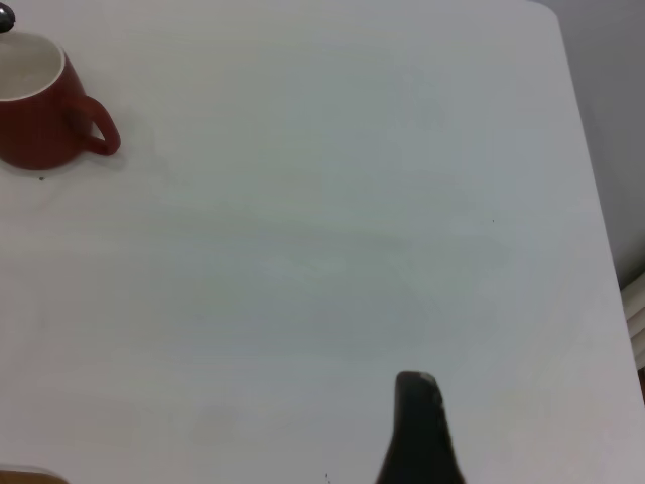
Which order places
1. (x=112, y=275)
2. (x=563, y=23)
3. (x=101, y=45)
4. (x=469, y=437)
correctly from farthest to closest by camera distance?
(x=563, y=23) → (x=101, y=45) → (x=112, y=275) → (x=469, y=437)

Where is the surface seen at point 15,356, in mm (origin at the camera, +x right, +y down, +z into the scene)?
(-229, 83, 470)

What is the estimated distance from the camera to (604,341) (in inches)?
20.43

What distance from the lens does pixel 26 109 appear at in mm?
478

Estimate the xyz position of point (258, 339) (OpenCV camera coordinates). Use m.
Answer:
(-0.047, 0.074, 0.493)

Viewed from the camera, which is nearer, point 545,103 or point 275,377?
point 275,377

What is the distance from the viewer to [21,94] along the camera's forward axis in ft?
1.731

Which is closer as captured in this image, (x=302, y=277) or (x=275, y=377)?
(x=275, y=377)

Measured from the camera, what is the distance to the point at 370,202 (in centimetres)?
56.8

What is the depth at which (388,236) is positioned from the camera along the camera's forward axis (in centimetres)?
55.1

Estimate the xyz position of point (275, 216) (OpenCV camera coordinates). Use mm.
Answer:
(-37, -28, 551)

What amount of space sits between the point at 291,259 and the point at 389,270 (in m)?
0.086

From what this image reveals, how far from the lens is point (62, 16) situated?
0.647 m

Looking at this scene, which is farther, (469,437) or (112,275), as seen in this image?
(112,275)

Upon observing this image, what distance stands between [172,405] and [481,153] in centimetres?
37.2

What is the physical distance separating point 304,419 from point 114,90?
369 millimetres

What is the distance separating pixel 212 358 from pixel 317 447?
0.106 m

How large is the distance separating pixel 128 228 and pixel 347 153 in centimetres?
21.5

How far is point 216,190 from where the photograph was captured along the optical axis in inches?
22.01

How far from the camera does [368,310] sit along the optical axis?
20.24 inches

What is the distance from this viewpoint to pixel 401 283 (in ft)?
1.735

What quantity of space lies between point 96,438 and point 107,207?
0.651 ft

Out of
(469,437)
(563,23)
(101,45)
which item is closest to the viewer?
(469,437)
